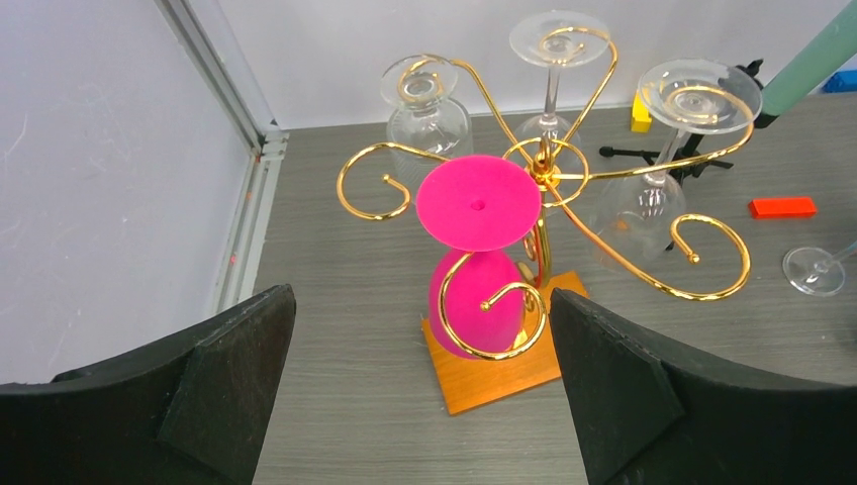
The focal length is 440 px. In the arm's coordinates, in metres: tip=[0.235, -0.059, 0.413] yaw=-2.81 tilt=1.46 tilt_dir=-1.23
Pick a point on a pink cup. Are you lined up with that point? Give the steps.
Pink cup: pixel (486, 328)
Going straight down, the gripper lands at: (455, 458)
Offset right in the image ≈ 0.033 m
Offset up in the image ≈ 0.058 m
Image right, in the arm's axes = (cos(yaw), sin(yaw)) = (cos(-2.81), sin(-2.81)) = (-0.946, -0.326)
Image up, in the arm's axes = (-sin(yaw), cos(yaw)) = (0.326, -0.946)
Move = offset right * image right + offset up * image up = 0.033 * (-0.946, -0.326) + 0.058 * (0.326, -0.946) = (-0.012, -0.066) m
New position = tip + move = (0.235, -0.059) + (-0.012, -0.066) = (0.223, -0.125) m
Length of the move = sqrt((-0.012)^2 + (-0.066)^2) = 0.067 m
Lined up (within 0.02 m)? 0.067 >= 0.02, so no
